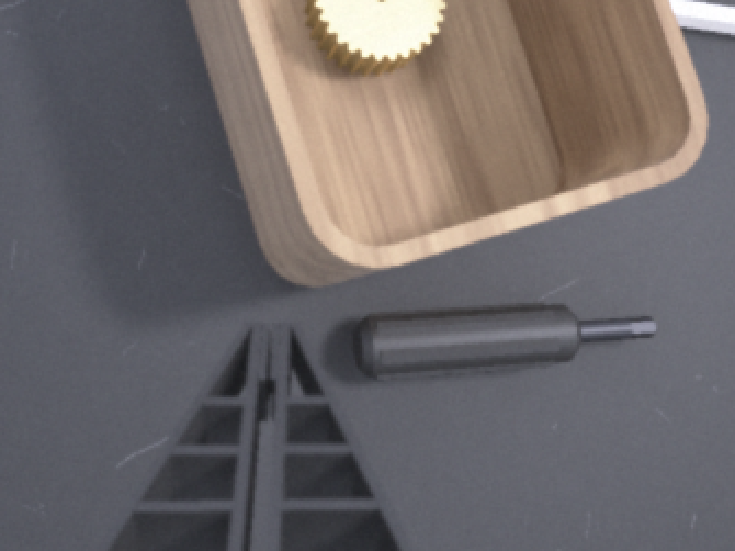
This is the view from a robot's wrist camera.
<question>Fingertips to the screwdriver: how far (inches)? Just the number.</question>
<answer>6.3</answer>
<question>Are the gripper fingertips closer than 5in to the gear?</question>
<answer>No</answer>
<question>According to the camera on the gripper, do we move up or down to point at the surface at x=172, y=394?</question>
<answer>down</answer>
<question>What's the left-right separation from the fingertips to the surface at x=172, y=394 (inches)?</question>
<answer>1.7 to the left</answer>
